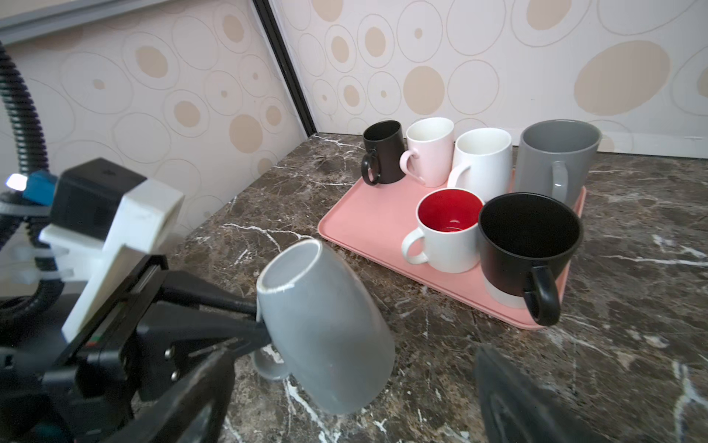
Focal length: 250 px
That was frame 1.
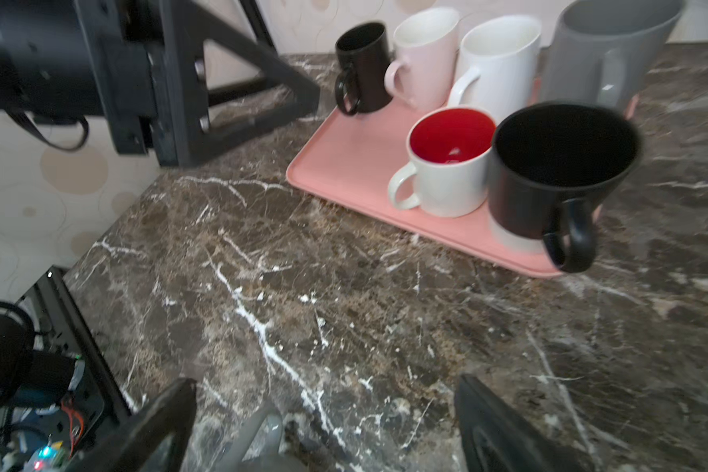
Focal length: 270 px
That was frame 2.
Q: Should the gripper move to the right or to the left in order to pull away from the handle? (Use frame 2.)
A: left
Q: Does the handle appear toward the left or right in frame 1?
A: right
